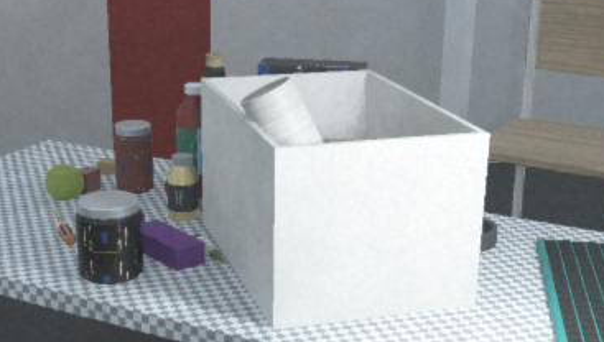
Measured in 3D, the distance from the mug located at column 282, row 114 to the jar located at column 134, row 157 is 0.48 m.
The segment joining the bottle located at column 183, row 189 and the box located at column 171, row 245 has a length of 0.18 m.
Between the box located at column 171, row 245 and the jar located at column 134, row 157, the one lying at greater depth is the jar.
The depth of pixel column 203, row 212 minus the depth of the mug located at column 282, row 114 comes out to 0.31 m.
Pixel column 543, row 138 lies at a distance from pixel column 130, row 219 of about 1.85 m.
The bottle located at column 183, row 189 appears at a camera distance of 1.50 m.
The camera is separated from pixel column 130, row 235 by 1.28 m.
